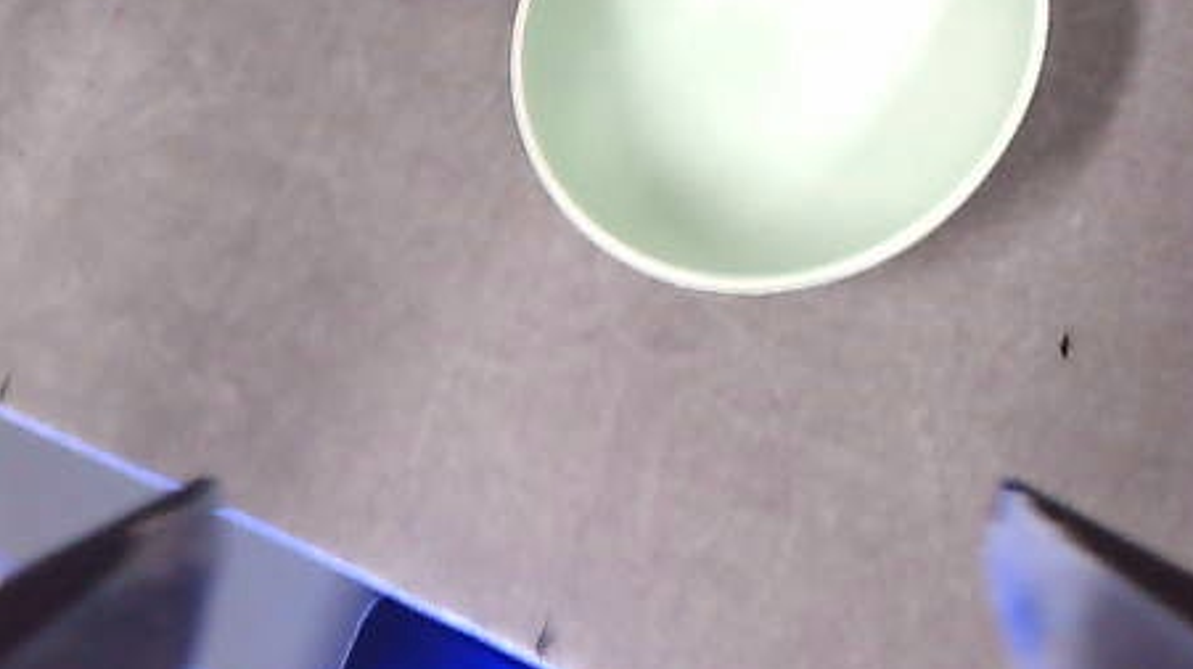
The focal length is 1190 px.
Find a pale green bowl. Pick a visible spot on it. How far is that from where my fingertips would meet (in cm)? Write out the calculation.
Where the fingertips would meet: pixel (609, 509), depth: about 13.4 cm
Pale green bowl: pixel (781, 30), depth: about 35.8 cm
Ahead = object depth - fingertip depth = 35.8 - 13.4 = 22.4 cm
Right of the fingertips: about 5.1 cm
Down from the fingertips: about -10.1 cm
Straight-line distance = sqrt(ahead^2 + right^2 + down^2) = sqrt(22.4^2 + 5.1^2 + (-10.1)^2) = 25.1 cm
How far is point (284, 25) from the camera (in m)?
0.419
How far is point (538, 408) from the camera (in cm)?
35.6
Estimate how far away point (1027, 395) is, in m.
0.314
